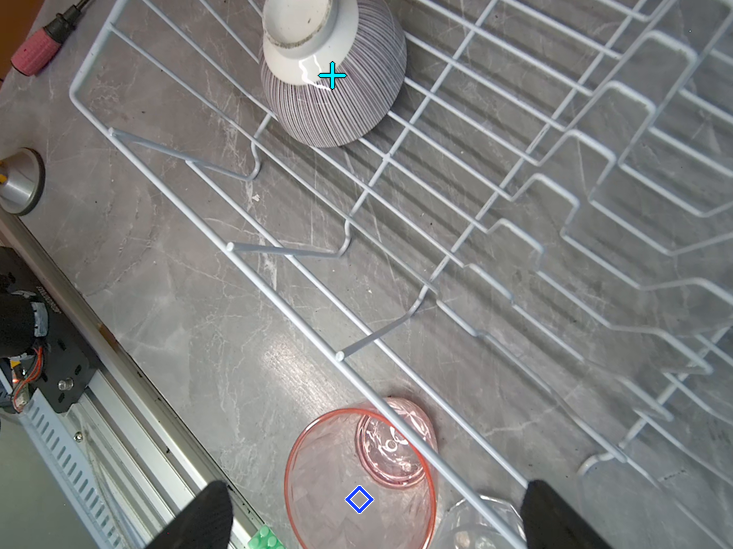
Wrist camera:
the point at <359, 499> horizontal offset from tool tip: 1.6 centimeters left
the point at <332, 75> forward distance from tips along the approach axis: 19.9 centimeters
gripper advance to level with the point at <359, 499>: 11.6 centimeters
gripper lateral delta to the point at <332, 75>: 2.9 centimeters left
